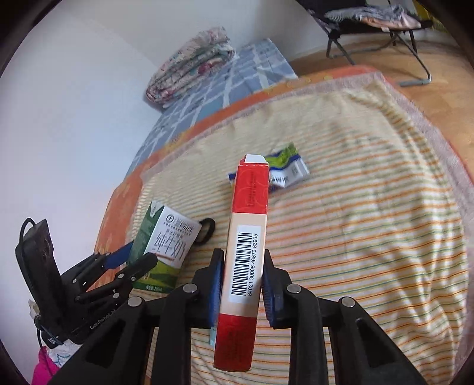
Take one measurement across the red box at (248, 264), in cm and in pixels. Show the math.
True span ≈ 2.1 cm
Opposite edges: (225, 261), (263, 266)
Apparent span = √((263 − 225)² + (266 − 261)²) = 38 px
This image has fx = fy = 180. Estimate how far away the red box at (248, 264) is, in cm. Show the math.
Depth = focal length × true span / apparent span = 180 × 2.1 / 38 = 9.9 cm
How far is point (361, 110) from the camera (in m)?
0.196
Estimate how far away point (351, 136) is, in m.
0.189
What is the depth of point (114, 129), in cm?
88.7
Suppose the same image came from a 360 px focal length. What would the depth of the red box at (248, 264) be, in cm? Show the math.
Depth = focal length × true span / apparent span = 360 × 2.1 / 38 = 19.9 cm
